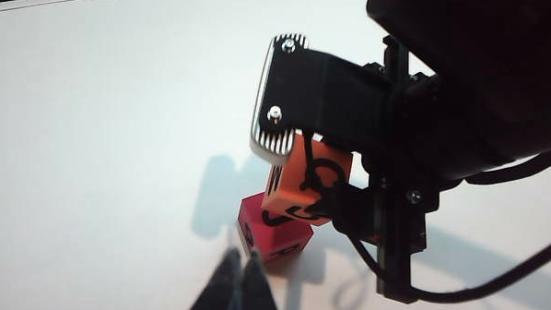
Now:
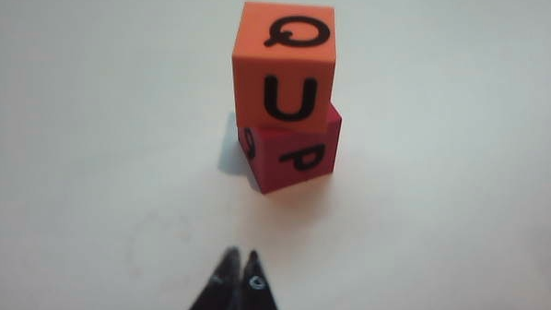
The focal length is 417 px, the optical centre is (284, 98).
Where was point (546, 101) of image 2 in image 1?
[462, 201]
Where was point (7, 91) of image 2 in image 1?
[70, 154]
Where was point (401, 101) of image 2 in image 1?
hidden
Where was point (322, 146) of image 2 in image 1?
[298, 244]
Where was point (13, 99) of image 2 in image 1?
[75, 162]
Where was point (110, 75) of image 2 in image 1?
[147, 144]
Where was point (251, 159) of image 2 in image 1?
[249, 244]
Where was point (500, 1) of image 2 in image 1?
hidden
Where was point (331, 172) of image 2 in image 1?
[302, 251]
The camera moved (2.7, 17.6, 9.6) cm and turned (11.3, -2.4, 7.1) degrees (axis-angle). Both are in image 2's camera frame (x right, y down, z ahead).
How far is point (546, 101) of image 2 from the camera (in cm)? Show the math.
In image 1: (462, 201)
Lens distortion: small
Corrected for the turn = (462, 201) rotated by (-11.3, 2.4, -7.1) degrees = (514, 270)
Shift in y = 270 - 101 = 169 px
Pixels from centre = 270 - 98 = 172 px
Depth = (focal length · move down - pixels from centre · move ahead) / shift = (417 · 17.6 - 172 · 9.6) / 169 = (7339.2 - 1651.2) / 169 = 5688 / 169 = 33.7 cm
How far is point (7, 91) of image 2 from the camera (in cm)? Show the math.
In image 1: (70, 154)
Lens distortion: small
Corrected for the turn = (70, 154) rotated by (-11.3, 2.4, -7.1) degrees = (95, 265)
Shift in y = 265 - 91 = 174 px
Pixels from centre = 265 - 98 = 167 px
Depth = (focal length · move down - pixels from centre · move ahead) / shift = (417 · 17.6 - 167 · 9.6) / 174 = (7339.2 - 1603.2) / 174 = 5736 / 174 = 33.0 cm
